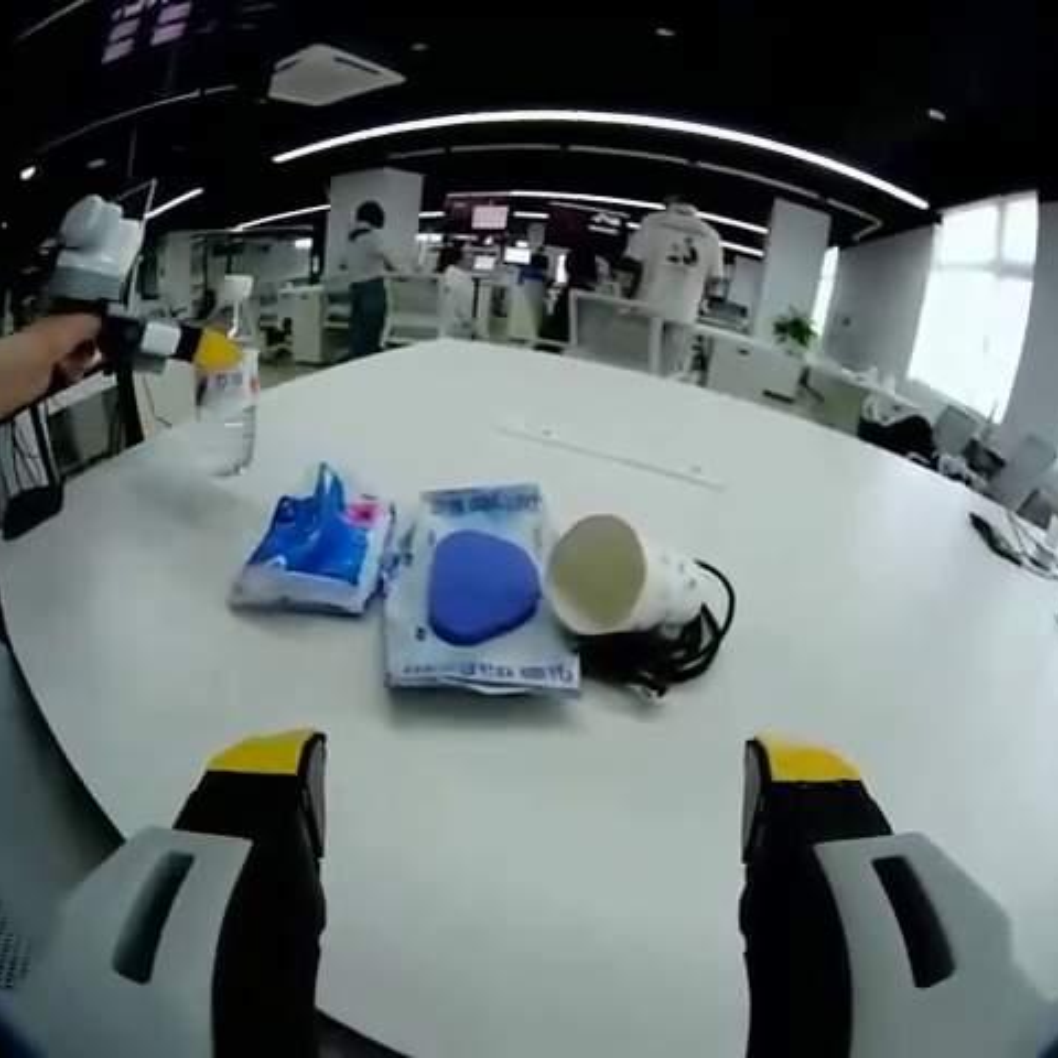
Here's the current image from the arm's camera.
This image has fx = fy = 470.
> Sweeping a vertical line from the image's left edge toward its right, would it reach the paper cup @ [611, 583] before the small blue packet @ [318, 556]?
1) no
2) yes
1)
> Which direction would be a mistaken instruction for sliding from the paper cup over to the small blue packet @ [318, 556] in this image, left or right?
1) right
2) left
1)
